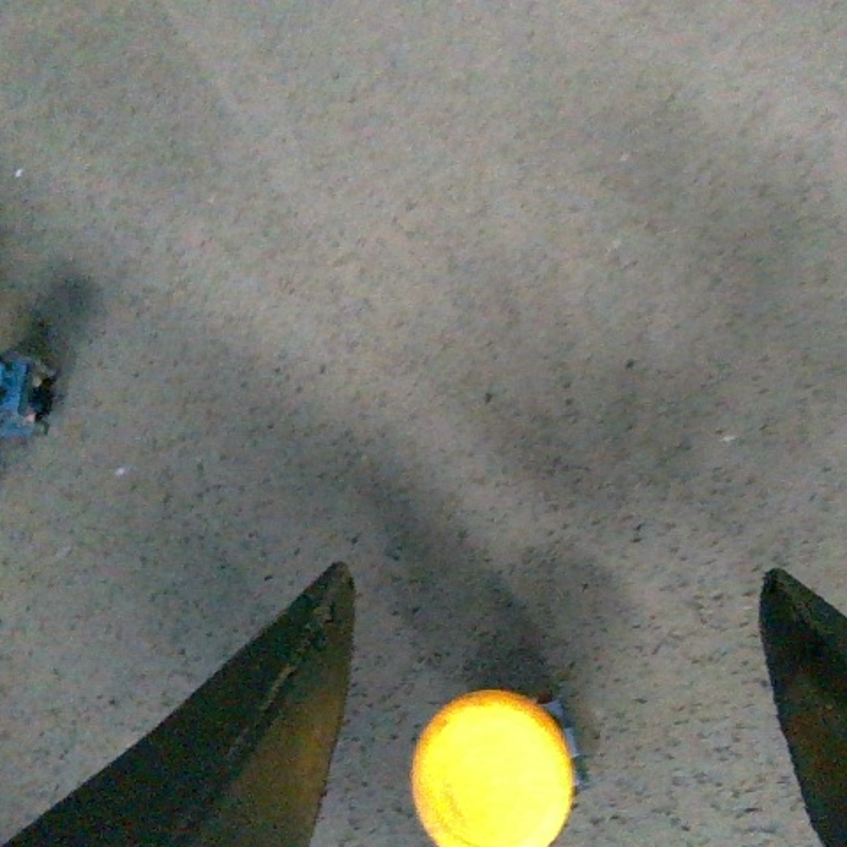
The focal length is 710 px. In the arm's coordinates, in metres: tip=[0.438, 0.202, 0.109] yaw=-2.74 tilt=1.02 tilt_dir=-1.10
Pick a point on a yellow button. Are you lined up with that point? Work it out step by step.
Yellow button: at (493, 772)
Where the gripper would land if it went straight down: (566, 714)
Gap right in the picture ≈ -0.018 m
Gap up in the picture ≈ -0.021 m
Picture right, in the arm's axes = (cos(yaw), sin(yaw)) = (cos(-2.74), sin(-2.74)) = (-0.920, -0.391)
Picture up, in the arm's axes = (-sin(yaw), cos(yaw)) = (0.391, -0.920)
Move = gap right × picture right + gap up × picture up = -0.018 × (-0.920, -0.391) + (-0.021) × (0.391, -0.920) = (0.008, 0.026) m
New position = tip + move = (0.438, 0.202) + (0.008, 0.026) = (0.446, 0.228) m
Distance to move = √(0.008² + 0.026²) = 0.027 m
Lined up (within 0.02 m)? 0.027 ≥ 0.02, so no
